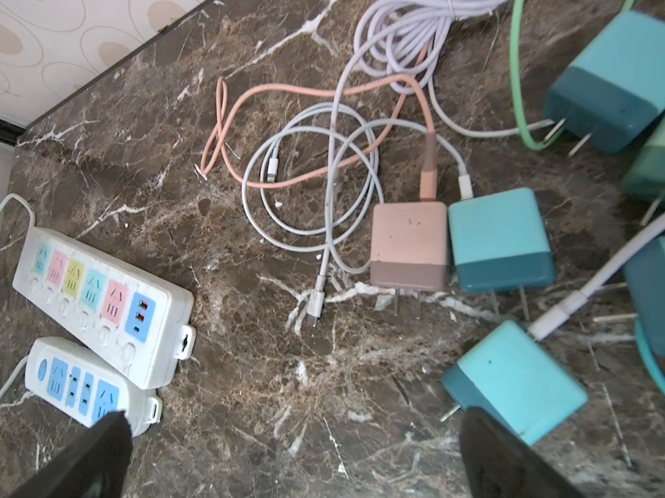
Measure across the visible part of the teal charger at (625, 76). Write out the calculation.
True span ≈ 4.2 cm
Edges: (590, 43), (663, 111)
Apparent span = √((663 - 590)² + (111 - 43)²) = 100 px
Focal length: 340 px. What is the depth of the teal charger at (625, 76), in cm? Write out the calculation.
Depth = focal length · true span / apparent span = 340 · 4.2 / 100 = 14.3 cm
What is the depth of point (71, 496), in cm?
7.1
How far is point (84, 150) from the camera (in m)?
0.469
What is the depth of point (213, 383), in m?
0.277
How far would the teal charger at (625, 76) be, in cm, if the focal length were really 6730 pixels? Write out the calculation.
Depth = focal length · true span / apparent span = 6730 · 4.2 / 100 = 282.7 cm
